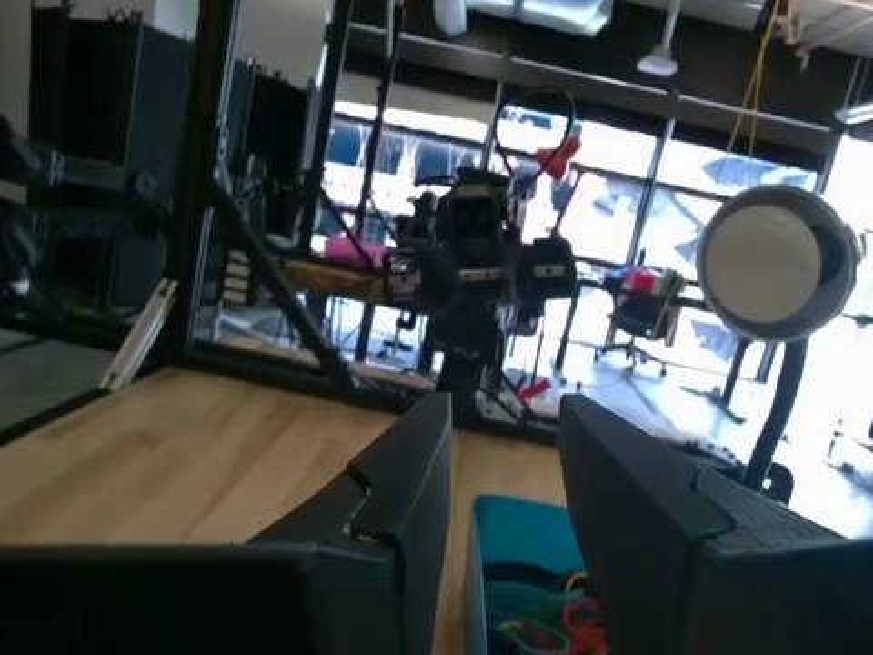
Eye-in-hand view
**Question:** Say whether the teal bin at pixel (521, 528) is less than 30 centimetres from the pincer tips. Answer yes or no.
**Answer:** no

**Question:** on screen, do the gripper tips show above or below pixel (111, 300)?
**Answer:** below

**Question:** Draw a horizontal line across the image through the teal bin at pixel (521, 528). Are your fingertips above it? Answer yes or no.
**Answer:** yes

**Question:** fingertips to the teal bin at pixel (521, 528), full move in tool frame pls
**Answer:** 3.3 centimetres right / 23.9 centimetres down / 26.2 centimetres forward

